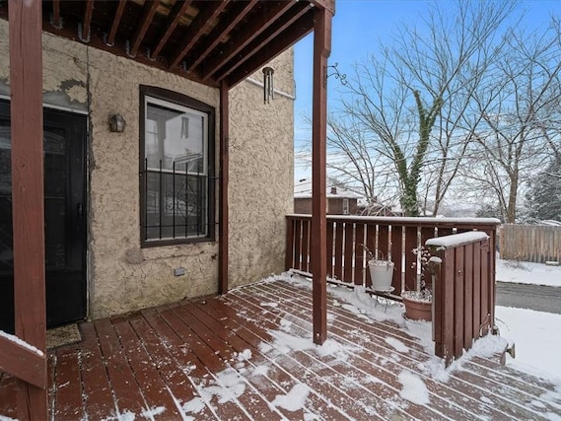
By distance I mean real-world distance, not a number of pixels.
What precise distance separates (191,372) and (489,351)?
2.16 metres

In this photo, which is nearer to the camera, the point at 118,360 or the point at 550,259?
the point at 118,360

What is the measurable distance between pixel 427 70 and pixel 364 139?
3037mm

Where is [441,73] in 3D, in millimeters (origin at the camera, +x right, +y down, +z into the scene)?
(5513, -4701, 9696)

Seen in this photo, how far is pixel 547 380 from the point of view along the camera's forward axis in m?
1.74

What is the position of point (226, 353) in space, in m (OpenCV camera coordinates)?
(-0.39, 1.03, 2.03)

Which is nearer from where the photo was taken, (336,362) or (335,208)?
(336,362)

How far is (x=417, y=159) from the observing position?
9.71 m

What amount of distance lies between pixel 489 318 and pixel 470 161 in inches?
341

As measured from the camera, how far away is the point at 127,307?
2710 millimetres

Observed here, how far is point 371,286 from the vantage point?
3326 millimetres

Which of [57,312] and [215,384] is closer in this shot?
[215,384]

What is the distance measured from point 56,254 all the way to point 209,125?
1.97m

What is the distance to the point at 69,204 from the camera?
2.37 metres

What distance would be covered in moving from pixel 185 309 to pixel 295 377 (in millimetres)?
1545

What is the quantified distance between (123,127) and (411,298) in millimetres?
3098

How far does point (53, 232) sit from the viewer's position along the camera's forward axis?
7.57 feet

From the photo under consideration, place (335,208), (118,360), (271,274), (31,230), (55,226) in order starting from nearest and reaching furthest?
1. (31,230)
2. (118,360)
3. (55,226)
4. (271,274)
5. (335,208)

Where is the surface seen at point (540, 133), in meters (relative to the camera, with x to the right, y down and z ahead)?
(8.34, -2.47, 9.08)

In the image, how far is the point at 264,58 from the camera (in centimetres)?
274

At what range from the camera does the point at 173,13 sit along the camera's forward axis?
2.25 metres

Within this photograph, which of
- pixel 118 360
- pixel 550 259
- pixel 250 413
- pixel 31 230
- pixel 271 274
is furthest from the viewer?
pixel 550 259

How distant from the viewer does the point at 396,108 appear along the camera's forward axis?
10.4 meters
